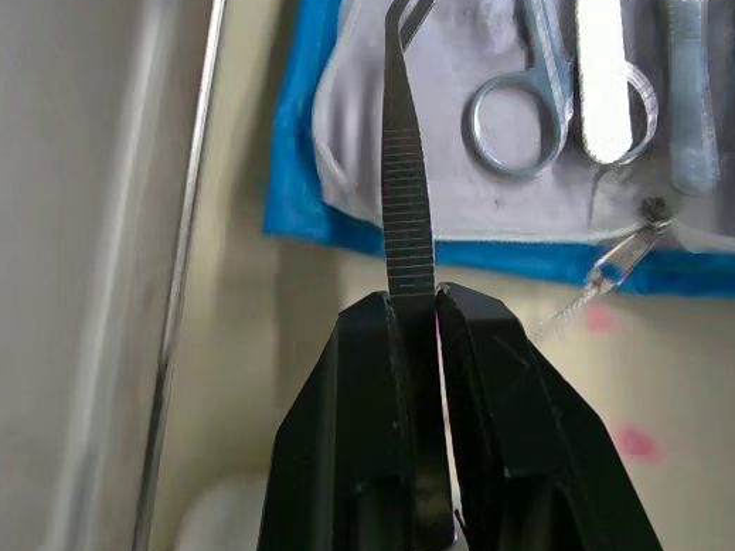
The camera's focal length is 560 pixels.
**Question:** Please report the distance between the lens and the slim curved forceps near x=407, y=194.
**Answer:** 10.1 cm

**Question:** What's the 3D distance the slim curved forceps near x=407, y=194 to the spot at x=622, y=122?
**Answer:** 6.2 cm

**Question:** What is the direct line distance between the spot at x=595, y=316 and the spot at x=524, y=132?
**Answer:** 4.7 cm

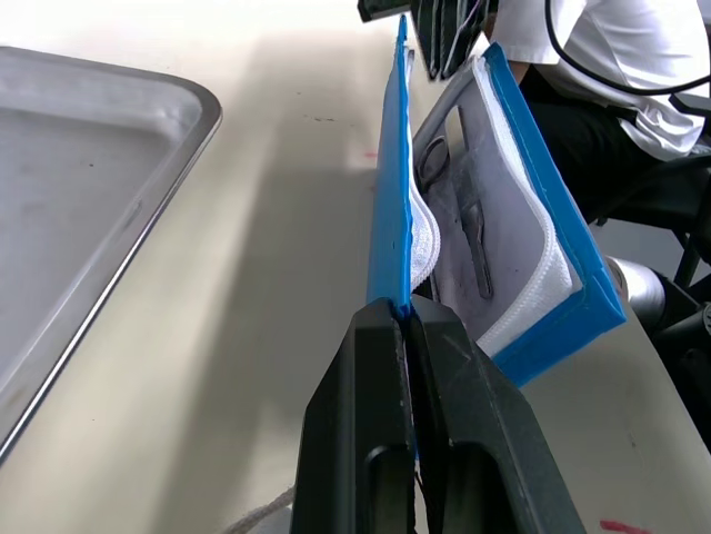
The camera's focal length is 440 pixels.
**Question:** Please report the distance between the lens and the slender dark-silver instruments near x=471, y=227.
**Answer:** 14.6 cm

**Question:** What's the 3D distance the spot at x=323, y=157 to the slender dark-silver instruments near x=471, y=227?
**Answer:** 13.3 cm

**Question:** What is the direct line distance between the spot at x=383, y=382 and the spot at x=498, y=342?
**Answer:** 5.1 cm

